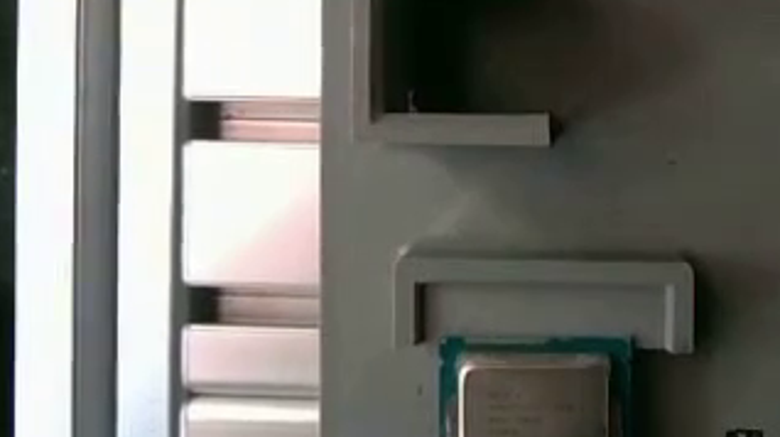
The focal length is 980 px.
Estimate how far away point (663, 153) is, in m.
0.199
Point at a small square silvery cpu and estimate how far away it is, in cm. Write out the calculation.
Location: (533, 411)
Endpoints: (444, 430), (621, 432)
Size in the image = sqrt((621 - 444)^2 + (432 - 430)^2) = 177 px
True size ≈ 3.4 cm
Distance = focal length * true size / size in the image = 980 * 3.4 / 177 = 18.8 cm
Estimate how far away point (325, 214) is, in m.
0.202
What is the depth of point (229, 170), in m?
0.210
